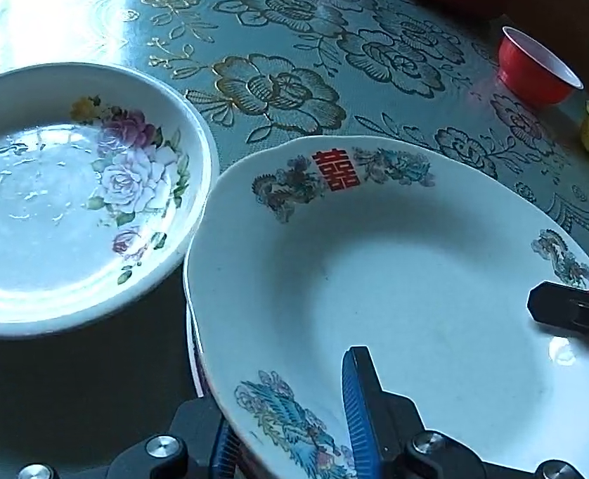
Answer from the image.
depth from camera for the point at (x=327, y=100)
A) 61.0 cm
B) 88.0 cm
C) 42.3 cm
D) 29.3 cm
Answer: D)
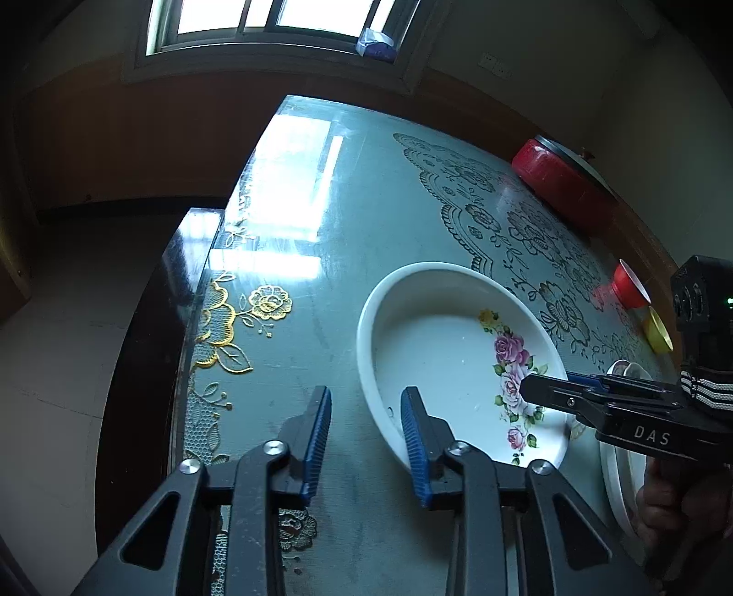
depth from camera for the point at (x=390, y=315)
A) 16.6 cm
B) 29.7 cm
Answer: A)
